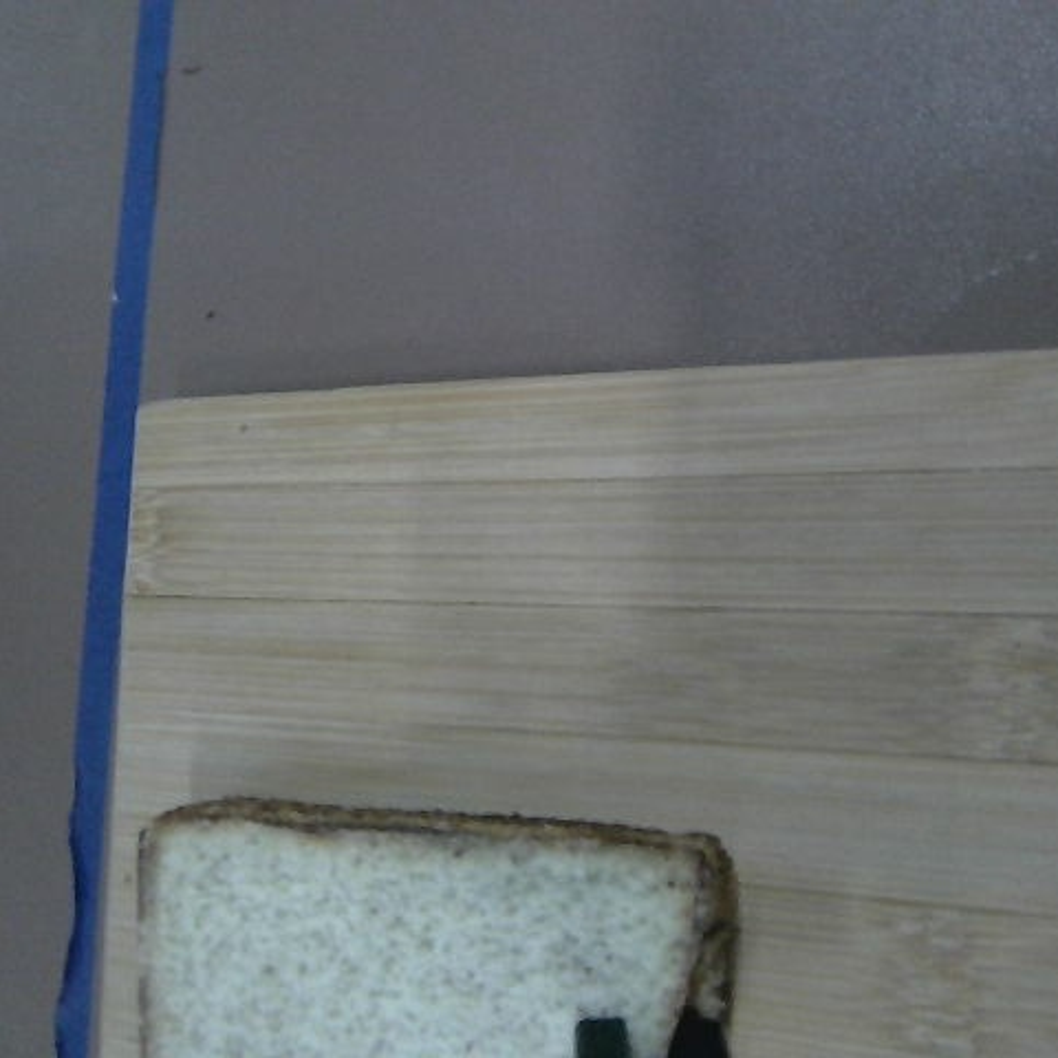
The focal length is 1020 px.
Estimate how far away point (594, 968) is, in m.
0.158
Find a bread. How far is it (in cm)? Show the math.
Pixel: (314, 931)
Edges: (142, 927), (735, 927)
Apparent size = 735 - 142 = 593 px
Actual size ≈ 10.3 cm
Depth = focal length × actual size / apparent size = 1020 × 10.3 / 593 = 17.7 cm
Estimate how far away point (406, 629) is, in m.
0.198
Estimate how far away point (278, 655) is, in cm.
20.6
